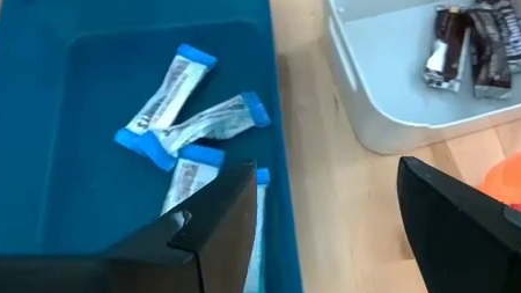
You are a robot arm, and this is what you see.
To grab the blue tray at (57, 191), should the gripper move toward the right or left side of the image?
left
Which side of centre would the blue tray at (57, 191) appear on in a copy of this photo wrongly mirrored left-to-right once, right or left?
right
